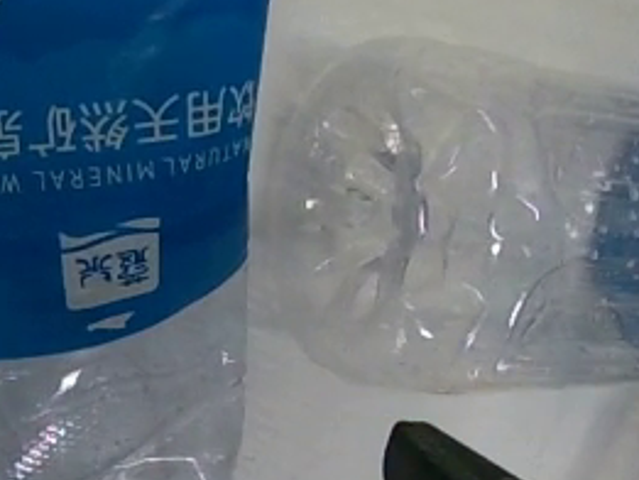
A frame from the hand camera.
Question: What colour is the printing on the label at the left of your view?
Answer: White

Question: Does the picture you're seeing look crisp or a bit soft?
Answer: It looks a bit soft and grainy, with fine details slightly blurred.

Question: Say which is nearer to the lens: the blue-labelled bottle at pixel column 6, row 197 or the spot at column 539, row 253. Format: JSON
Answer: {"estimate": "blue-labelled bottle at pixel column 6, row 197"}

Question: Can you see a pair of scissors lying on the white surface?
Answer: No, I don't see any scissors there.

